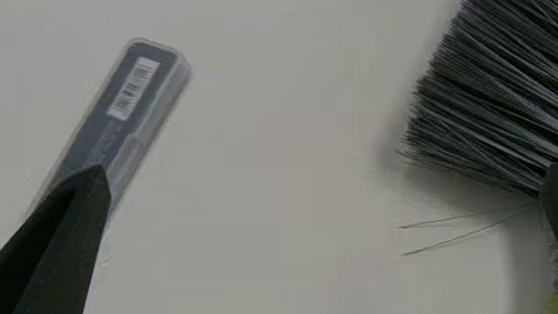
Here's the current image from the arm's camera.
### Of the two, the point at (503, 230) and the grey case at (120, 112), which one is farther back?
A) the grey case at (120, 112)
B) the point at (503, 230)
A) the grey case at (120, 112)

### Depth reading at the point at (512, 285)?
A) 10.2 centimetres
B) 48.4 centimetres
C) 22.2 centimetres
C) 22.2 centimetres

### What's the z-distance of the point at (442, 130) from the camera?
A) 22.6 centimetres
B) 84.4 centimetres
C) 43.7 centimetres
A) 22.6 centimetres

